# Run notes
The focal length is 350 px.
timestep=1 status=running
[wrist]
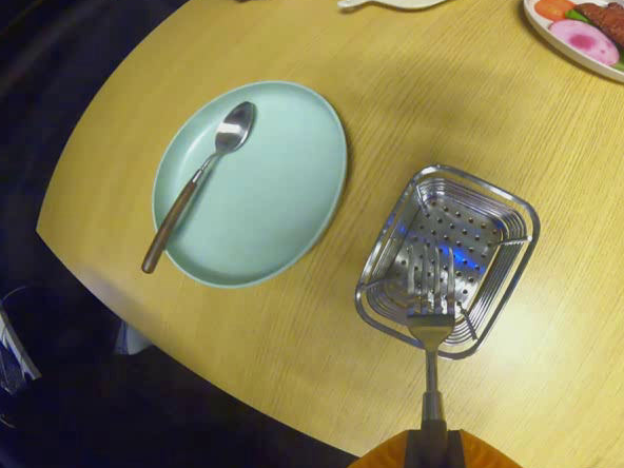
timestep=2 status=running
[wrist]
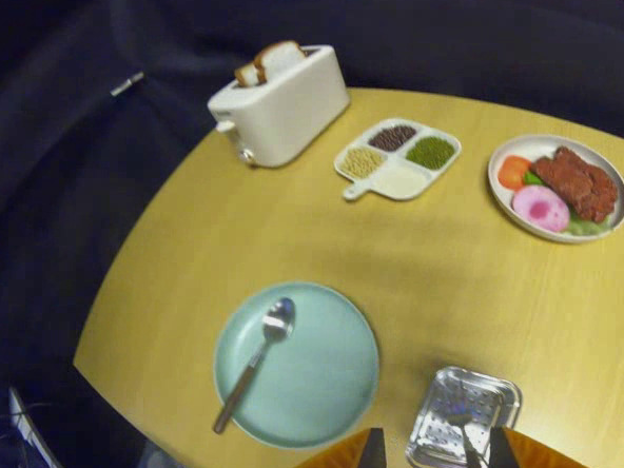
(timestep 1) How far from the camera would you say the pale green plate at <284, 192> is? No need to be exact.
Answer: The distance between the lens and the pale green plate at <284, 192> is 31 centimetres.
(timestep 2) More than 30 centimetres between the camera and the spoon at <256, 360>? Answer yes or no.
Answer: Yes
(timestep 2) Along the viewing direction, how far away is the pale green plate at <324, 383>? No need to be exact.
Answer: From the lens, the pale green plate at <324, 383> is about 35 centimetres away.
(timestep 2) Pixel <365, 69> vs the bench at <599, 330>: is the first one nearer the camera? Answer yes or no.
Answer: No
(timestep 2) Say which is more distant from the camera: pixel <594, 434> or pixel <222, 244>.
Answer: Ranking pixel <594, 434> and pixel <222, 244> by depth, the farther comes out as pixel <222, 244>.
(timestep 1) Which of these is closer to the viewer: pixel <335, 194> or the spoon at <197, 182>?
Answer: Between pixel <335, 194> and the spoon at <197, 182>, the one that comes first in depth is pixel <335, 194>.
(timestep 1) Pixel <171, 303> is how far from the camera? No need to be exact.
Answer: Pixel <171, 303> appears at a camera distance of 37 centimetres.
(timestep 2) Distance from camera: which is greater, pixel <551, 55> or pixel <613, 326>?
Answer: Given pixel <551, 55> and pixel <613, 326>, the farther one from the lens is pixel <551, 55>.
